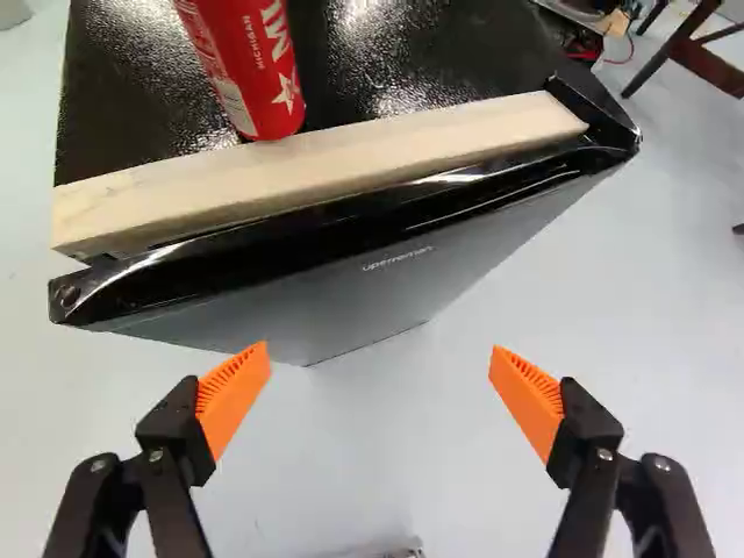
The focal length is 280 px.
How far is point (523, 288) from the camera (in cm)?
109.8
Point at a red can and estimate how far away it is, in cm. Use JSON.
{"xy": [250, 70], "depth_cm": 16.8}
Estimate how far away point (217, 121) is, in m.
0.225
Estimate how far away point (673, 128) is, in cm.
145.9
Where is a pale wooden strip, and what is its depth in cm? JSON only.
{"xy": [315, 169], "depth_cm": 21.3}
